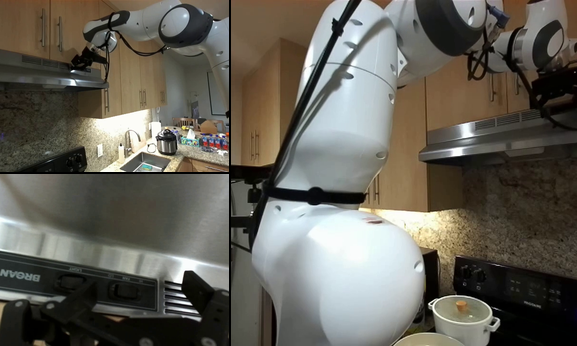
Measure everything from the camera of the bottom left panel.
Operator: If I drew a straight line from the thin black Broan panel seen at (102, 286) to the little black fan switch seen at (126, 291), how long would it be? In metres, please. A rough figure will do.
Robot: 0.02 metres
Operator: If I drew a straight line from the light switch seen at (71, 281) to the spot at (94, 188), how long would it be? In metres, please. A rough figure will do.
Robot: 0.07 metres
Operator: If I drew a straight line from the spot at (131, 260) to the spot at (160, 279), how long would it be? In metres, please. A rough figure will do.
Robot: 0.03 metres
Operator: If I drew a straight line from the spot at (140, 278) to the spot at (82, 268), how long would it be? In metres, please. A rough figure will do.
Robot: 0.06 metres
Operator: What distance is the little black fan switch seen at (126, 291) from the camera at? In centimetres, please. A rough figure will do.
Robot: 15 centimetres
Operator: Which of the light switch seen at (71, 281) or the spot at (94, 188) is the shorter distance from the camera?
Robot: the spot at (94, 188)
